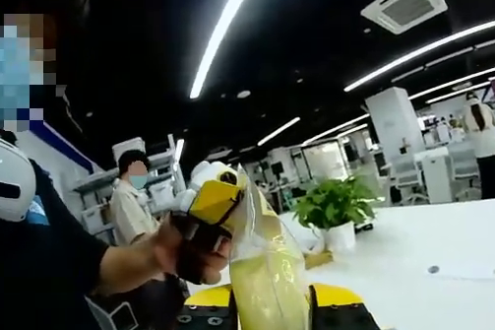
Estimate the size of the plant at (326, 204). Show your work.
Real span ≈ 34.9 cm
Opposite edges: (293, 210), (373, 197)
Apparent span = √((373 - 293)² + (210 - 197)²) = 81 px
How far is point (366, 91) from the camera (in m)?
4.484
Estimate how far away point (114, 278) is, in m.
0.255
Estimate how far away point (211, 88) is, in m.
2.815
